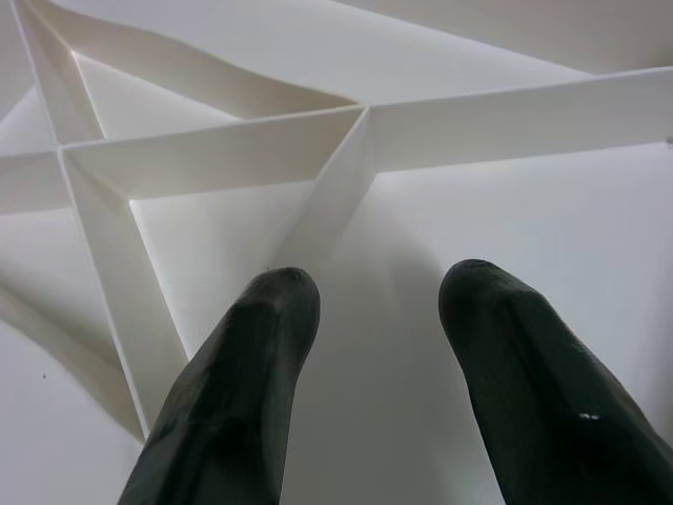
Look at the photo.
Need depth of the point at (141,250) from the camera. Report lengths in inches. About 5.9 inches.
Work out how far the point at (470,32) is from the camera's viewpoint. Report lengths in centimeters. About 16.0 centimeters.
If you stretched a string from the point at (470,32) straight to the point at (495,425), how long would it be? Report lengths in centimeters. About 14.5 centimeters.
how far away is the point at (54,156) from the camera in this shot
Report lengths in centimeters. About 14.1 centimeters.
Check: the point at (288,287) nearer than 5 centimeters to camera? No.
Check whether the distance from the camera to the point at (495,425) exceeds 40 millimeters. Yes.
